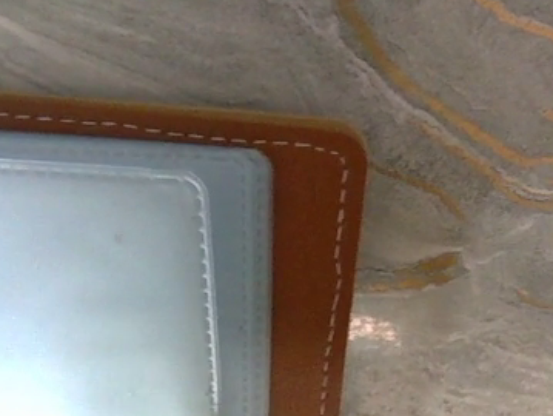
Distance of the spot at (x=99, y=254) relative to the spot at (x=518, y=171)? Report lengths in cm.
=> They're about 6.7cm apart.
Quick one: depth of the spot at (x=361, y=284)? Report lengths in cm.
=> About 10.4cm from the camera.
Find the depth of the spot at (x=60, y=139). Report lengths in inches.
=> 3.5in or so.
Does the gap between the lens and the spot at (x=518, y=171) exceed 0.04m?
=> yep
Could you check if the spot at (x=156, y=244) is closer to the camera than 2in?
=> nope
